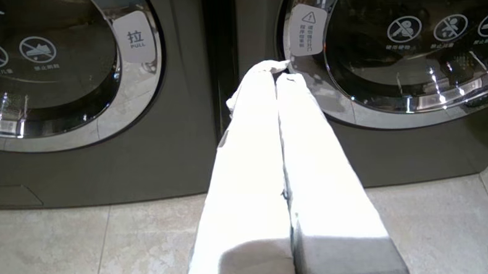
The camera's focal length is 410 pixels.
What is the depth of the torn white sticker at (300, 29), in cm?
64.4
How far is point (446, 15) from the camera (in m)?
0.631
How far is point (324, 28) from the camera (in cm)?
62.3
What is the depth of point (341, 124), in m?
0.834
